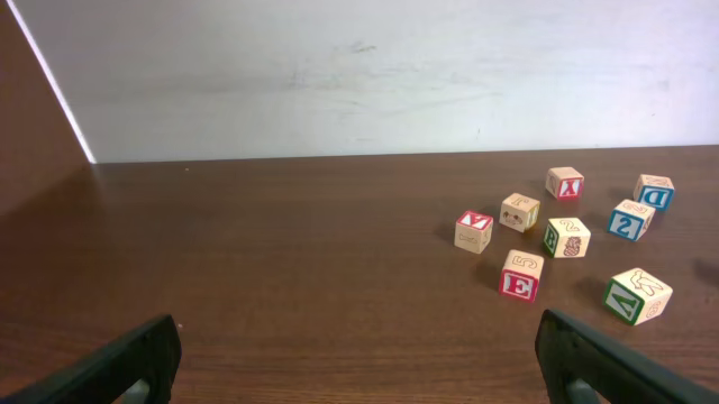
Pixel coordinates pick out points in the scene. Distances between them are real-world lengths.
the spot at pixel x=444, y=382 distance from the spot at pixel x=327, y=182 - 14 inches
depth reading for the spot at pixel x=327, y=182 - 22 inches
dist the spot at pixel x=201, y=28 to the spot at pixel x=146, y=42 - 4 inches
the spot at pixel x=146, y=42 distance from viewpoint - 22 inches
point-to-point distance the spot at pixel x=175, y=92–the spot at pixel x=257, y=222 - 12 inches
viewer distance to the spot at pixel x=257, y=222 - 18 inches
depth difference (the spot at pixel x=201, y=28 farther than the spot at pixel x=444, y=382) - 11 inches
the spot at pixel x=175, y=92 distance from lens - 24 inches
